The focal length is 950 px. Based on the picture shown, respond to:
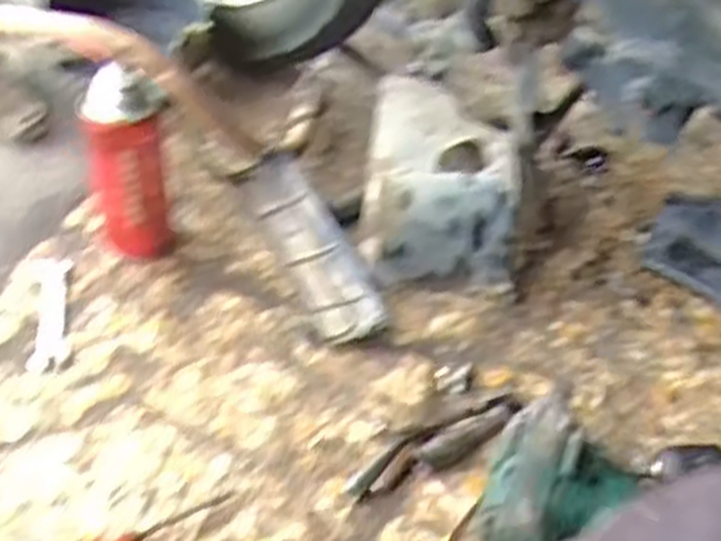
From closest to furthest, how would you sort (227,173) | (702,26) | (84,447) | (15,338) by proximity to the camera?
(702,26) → (84,447) → (15,338) → (227,173)

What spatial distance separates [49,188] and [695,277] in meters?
0.590

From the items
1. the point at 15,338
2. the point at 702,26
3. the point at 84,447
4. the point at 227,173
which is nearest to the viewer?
the point at 702,26

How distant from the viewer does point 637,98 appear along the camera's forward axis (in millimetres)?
636

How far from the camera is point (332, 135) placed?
95.4cm

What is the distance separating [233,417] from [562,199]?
1.348ft

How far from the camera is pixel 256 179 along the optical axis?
0.868 metres

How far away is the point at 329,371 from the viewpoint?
2.457ft

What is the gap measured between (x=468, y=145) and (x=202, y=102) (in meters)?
0.236

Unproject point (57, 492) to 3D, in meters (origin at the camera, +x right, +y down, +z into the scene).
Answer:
(-0.202, 0.149, 0.642)

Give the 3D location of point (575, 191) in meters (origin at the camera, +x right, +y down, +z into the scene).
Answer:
(0.212, -0.078, 0.925)

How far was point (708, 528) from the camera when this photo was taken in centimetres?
24.3

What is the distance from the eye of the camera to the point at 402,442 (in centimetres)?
68.2

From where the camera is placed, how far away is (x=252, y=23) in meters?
0.999

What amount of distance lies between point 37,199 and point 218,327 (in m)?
0.233

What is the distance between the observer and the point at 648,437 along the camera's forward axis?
2.342 ft

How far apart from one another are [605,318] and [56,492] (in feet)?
1.508

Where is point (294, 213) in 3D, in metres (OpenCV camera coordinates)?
(-0.059, -0.051, 0.851)

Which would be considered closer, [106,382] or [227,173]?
[106,382]

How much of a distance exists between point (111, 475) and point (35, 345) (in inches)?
5.50

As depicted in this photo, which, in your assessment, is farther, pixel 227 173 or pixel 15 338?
pixel 227 173

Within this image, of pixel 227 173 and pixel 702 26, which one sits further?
pixel 227 173

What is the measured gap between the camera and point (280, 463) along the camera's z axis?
2.215 feet
